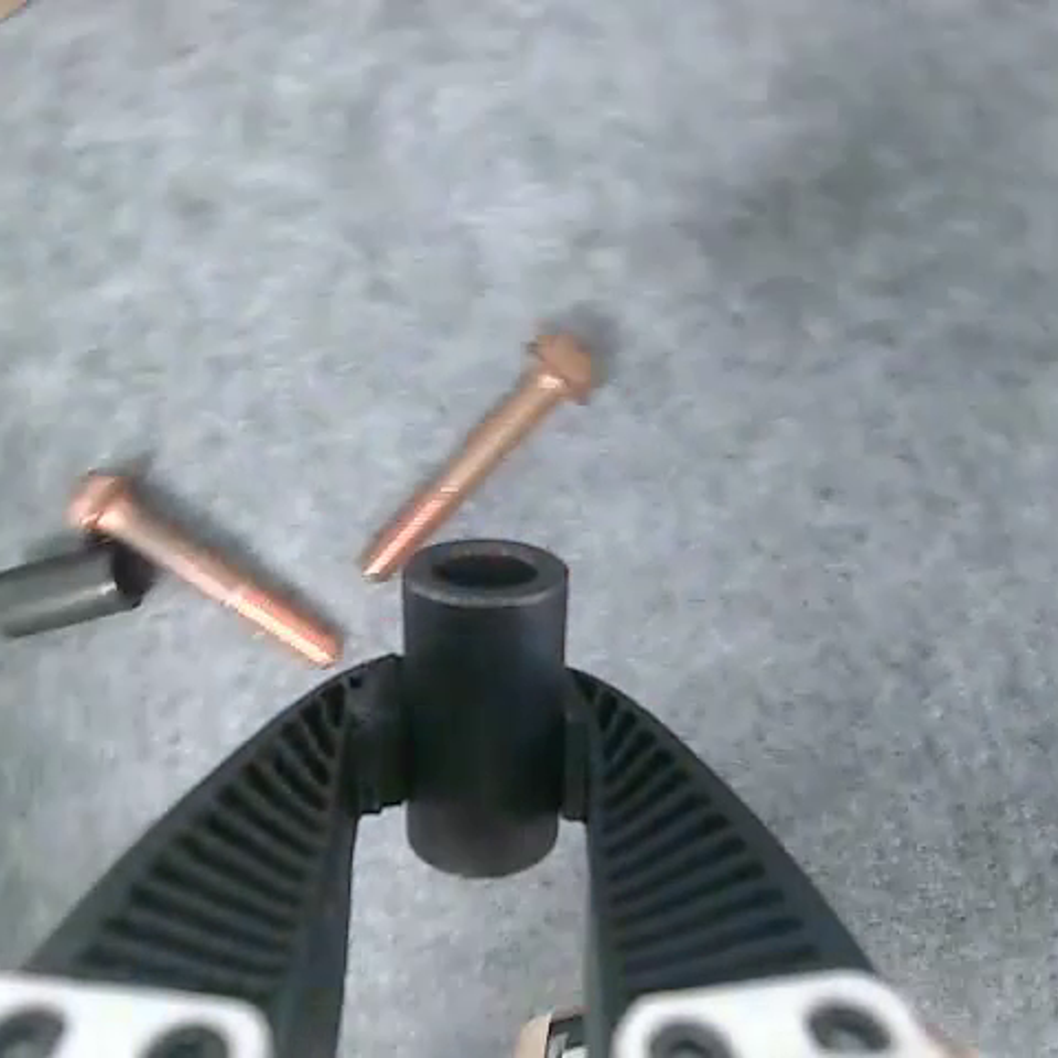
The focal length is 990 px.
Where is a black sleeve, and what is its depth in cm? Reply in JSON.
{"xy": [483, 642], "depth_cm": 10.5}
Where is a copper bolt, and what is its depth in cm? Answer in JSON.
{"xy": [479, 450], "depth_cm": 23.8}
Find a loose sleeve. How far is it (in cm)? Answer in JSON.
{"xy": [62, 591], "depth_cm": 24.2}
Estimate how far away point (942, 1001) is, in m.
0.244
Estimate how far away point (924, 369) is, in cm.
23.0
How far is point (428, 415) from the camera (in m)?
0.245
